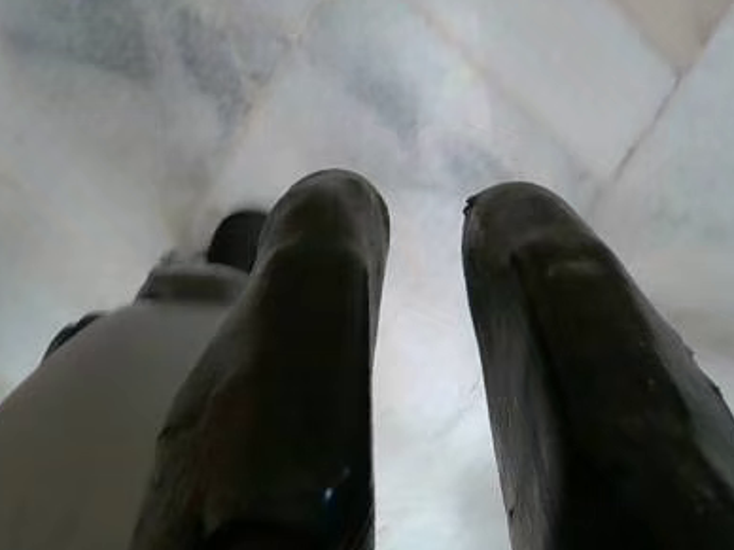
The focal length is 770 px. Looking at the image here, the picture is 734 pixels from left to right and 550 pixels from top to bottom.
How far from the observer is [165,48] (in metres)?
0.601

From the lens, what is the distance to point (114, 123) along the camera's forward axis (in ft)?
1.992

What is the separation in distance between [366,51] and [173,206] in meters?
0.200

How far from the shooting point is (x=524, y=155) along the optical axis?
63.1 cm

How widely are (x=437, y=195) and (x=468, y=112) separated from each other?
0.241 ft

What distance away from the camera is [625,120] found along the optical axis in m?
0.630

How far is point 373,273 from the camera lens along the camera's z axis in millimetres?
77

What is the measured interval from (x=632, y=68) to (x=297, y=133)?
28.6cm

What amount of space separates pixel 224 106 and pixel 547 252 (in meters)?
0.570

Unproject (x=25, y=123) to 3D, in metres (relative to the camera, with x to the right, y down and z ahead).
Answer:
(-0.271, -0.120, 0.603)

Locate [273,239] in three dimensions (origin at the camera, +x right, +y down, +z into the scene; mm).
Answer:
(-10, -4, 80)

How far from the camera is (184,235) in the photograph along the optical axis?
0.623m

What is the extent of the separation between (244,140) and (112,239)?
13.2 centimetres

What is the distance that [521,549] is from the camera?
0.247 ft

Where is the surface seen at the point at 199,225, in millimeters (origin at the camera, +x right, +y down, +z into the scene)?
(-137, -40, 623)

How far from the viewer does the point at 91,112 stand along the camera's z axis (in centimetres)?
60.5

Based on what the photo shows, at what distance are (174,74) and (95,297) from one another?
19.0 centimetres

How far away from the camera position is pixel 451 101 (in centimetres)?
62.1

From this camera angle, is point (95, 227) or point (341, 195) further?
point (95, 227)
